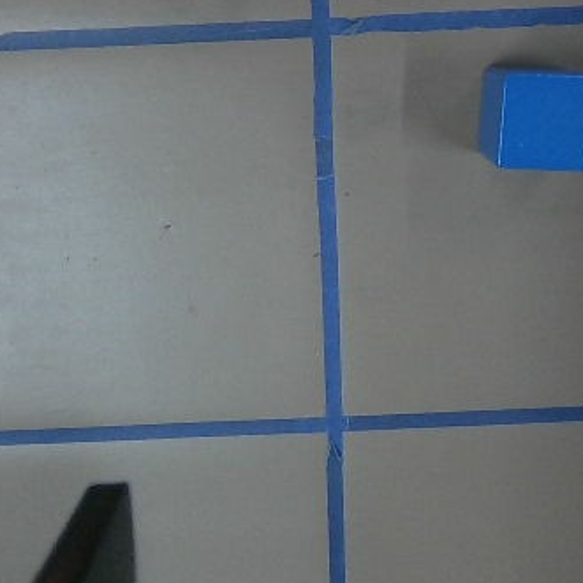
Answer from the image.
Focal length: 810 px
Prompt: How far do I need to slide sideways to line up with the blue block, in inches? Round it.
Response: Approximately 4 inches right.

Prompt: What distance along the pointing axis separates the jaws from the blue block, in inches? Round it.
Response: 10 inches more.

